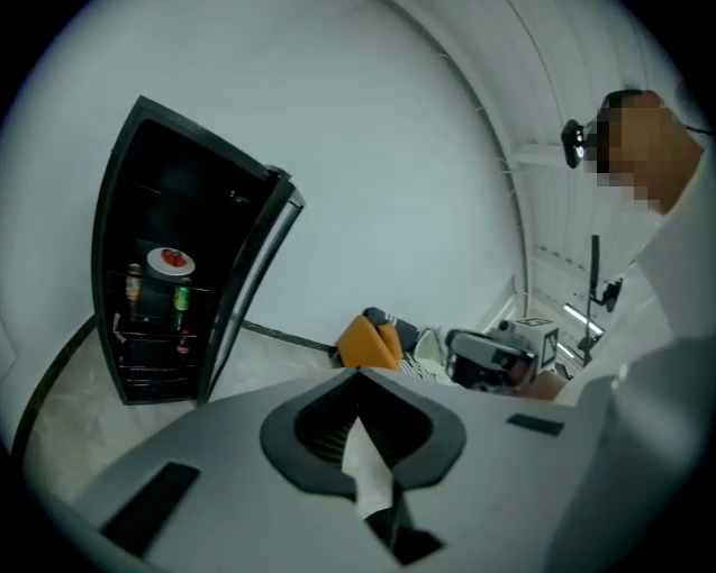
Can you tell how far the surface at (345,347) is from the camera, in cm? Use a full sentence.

The distance from the camera to the surface at (345,347) is 151.9 centimetres.

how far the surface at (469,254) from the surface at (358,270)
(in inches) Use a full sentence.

In the real scene, the surface at (469,254) and the surface at (358,270) are separated by 46.5 inches, point to point.

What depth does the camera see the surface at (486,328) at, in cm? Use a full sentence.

The surface at (486,328) is at a depth of 228.7 centimetres.

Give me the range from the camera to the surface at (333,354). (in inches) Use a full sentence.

The surface at (333,354) lies at roughly 62.3 inches from the camera.

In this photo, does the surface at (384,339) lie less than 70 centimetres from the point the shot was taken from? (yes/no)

No

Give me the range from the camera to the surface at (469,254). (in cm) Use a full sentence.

The distance from the camera to the surface at (469,254) is 152.8 centimetres.

